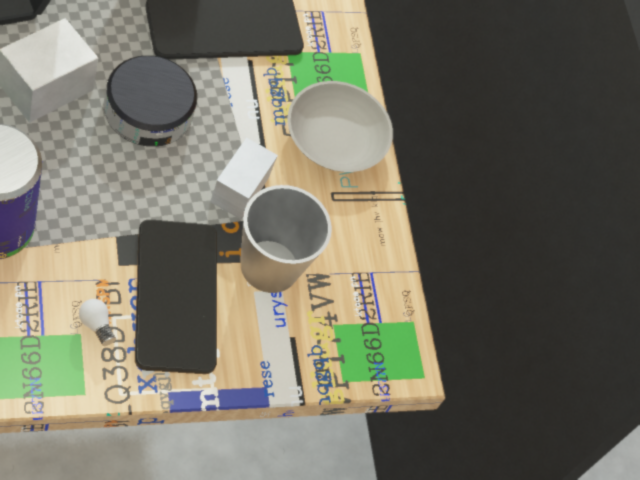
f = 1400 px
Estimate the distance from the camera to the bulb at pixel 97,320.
119 centimetres
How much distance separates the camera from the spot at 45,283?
122 centimetres
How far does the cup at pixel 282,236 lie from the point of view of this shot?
128 centimetres
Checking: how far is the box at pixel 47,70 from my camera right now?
126 centimetres
